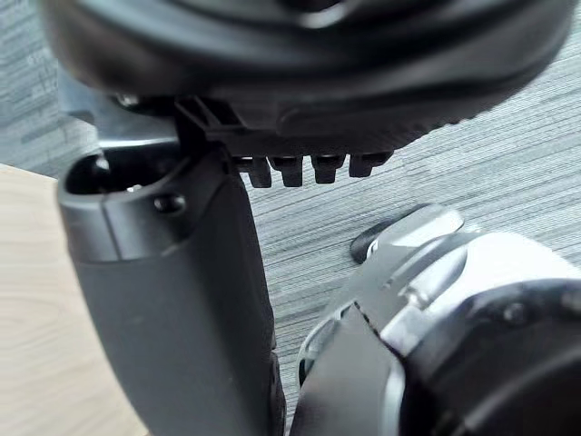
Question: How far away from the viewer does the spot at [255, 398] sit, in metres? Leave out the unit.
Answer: 0.07

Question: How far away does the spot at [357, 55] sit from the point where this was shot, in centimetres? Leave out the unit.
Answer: 4

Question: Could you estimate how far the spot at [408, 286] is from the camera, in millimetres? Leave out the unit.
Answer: 110

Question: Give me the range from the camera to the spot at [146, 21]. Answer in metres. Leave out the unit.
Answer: 0.04

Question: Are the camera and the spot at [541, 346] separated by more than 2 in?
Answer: yes

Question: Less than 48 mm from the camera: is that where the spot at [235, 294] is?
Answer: no

